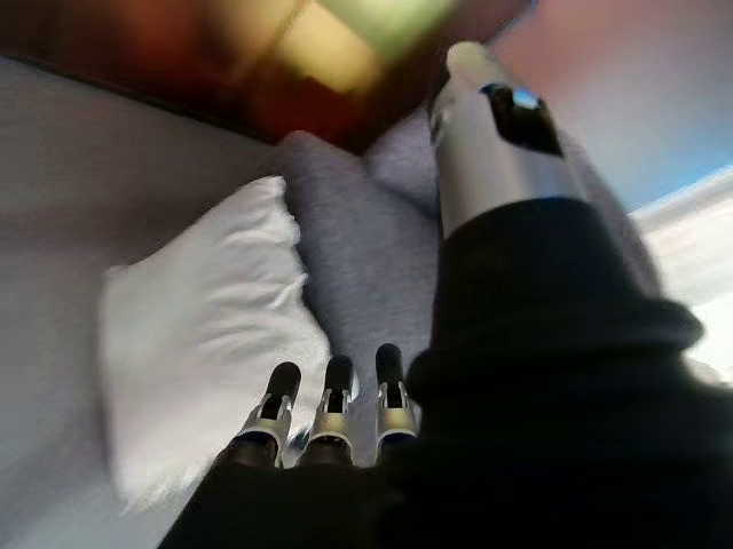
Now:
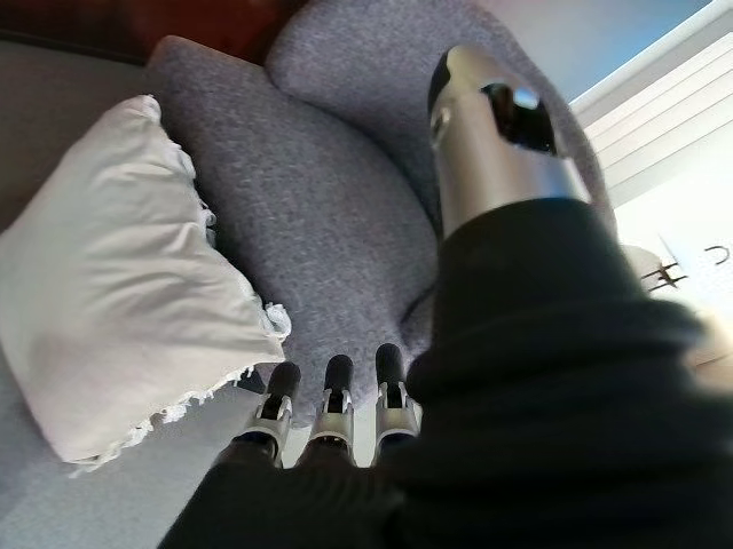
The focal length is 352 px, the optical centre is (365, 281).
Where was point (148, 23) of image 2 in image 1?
[265, 109]
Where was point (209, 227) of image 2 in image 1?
[304, 288]
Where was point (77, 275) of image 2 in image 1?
[193, 316]
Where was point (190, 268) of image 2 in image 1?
[285, 323]
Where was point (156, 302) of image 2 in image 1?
[252, 350]
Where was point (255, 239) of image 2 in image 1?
[338, 305]
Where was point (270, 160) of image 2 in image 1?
[360, 238]
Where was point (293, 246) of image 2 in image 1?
[369, 316]
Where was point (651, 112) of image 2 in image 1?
[715, 229]
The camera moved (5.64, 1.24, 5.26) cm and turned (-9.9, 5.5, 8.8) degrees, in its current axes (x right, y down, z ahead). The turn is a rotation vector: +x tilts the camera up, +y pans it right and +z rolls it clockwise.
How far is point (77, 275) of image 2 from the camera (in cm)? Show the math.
Match in image 1: (193, 316)
Lens distortion: small
Corrected for the turn = (193, 316) rotated by (9.9, -5.5, -8.8) degrees = (154, 285)
Disparity in x = 154 - 77 = 77 px
Pixels from centre = 154 - 365 = -211 px
Depth = (focal length * move right - pixels from centre * move ahead) / disparity = (352 * 5.64 - (-211) * 5.26) / 77 = (1985.28 - (-1109.86)) / 77 = 3095.14 / 77 = 40.2 cm
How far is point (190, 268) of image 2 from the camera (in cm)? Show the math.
Match in image 1: (285, 323)
Lens distortion: small
Corrected for the turn = (285, 323) rotated by (9.9, -5.5, -8.8) degrees = (252, 277)
Disparity in x = 252 - 190 = 62 px
Pixels from centre = 252 - 365 = -113 px
Depth = (focal length * move right - pixels from centre * move ahead) / disparity = (352 * 5.64 - (-113) * 5.26) / 62 = (1985.28 - (-594.38)) / 62 = 2579.66 / 62 = 41.6 cm
